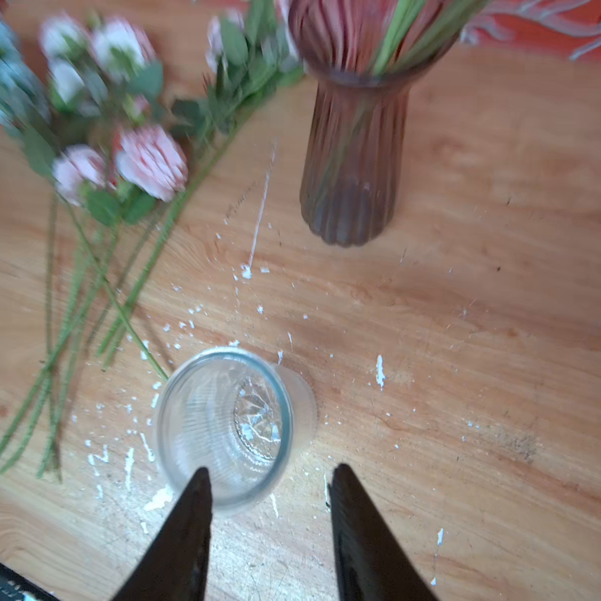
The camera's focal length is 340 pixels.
Which ways, and how much each, should the gripper shift so its fingertips land on the pink bloom located at (152, 166)?
[A] right 0.13 m, then up 0.04 m, then forward 0.32 m [B] left 0.13 m, then down 0.04 m, then forward 0.32 m [C] right 0.13 m, then down 0.04 m, then forward 0.32 m [D] left 0.13 m, then up 0.04 m, then forward 0.32 m
[D] left 0.13 m, then up 0.04 m, then forward 0.32 m
